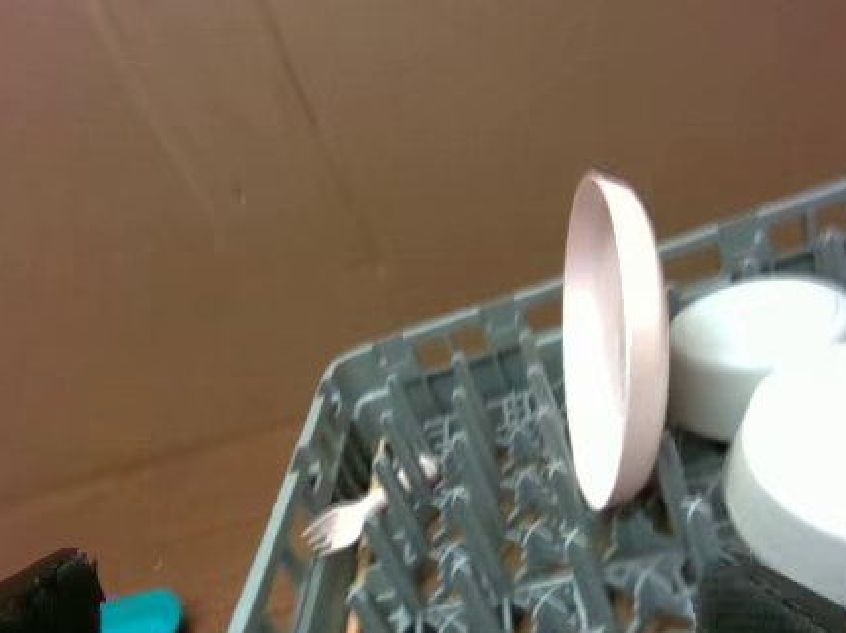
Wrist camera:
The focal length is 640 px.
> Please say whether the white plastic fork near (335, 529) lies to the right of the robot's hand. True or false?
false
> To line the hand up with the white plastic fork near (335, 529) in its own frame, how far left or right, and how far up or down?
4.1 centimetres to the left, then 19.9 centimetres down.
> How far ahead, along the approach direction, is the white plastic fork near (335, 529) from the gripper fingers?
Roughly 24.8 centimetres.
